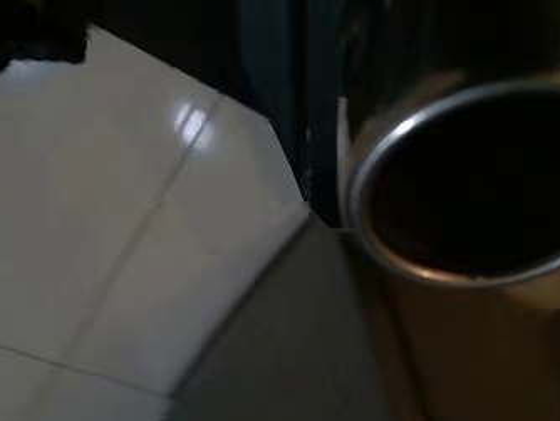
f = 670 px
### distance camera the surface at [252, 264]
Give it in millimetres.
It's 910 millimetres away.

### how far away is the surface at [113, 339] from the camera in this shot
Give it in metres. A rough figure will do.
Somewhere near 0.94 metres.

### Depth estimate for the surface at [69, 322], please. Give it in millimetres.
It's 916 millimetres away.

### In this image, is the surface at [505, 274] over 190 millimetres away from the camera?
no

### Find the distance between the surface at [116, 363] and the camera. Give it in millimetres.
Close to 981 millimetres.

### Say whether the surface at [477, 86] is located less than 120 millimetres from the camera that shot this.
yes

